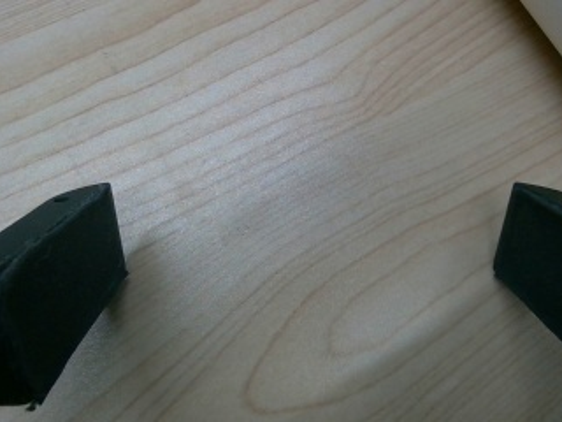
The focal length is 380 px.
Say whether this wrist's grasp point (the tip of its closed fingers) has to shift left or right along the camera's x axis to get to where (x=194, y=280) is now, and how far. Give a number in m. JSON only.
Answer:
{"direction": "left", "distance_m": 0.028}

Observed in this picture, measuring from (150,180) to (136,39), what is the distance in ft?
0.171

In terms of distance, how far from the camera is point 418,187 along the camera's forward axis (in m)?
0.107

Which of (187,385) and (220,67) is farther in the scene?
(220,67)

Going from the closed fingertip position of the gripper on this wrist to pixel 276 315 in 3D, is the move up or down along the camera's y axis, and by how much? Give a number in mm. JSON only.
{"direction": "down", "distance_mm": 30}

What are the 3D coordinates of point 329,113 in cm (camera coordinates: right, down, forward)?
(1.5, -3.0, 11.5)

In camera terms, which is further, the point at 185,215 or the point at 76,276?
the point at 185,215

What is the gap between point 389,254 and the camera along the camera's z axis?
3.92 inches

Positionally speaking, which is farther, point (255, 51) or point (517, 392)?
point (255, 51)

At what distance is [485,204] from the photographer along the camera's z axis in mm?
105

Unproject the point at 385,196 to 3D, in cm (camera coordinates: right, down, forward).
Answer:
(2.9, -0.4, 10.6)

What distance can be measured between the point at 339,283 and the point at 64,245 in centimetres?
6.2

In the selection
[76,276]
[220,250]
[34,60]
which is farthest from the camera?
[34,60]

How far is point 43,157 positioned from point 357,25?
0.107 meters

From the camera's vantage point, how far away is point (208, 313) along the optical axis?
94 millimetres

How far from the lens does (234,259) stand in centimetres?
9.9

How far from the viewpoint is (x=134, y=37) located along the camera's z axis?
0.126 m

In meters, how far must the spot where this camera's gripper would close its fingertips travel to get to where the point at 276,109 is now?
0.028

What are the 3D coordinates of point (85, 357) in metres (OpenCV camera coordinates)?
(-0.046, 0.035, 0.090)

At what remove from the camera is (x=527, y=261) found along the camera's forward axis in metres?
0.077

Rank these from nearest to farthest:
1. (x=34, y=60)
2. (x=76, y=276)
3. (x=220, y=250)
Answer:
(x=76, y=276) → (x=220, y=250) → (x=34, y=60)

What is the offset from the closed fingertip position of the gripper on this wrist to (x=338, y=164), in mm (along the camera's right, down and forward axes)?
(10, -9, 2)

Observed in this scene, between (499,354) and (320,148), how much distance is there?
0.070m

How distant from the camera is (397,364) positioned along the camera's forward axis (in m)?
0.089

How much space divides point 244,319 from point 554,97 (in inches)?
4.58

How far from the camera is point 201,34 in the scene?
126mm

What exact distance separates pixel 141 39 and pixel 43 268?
3.58 inches
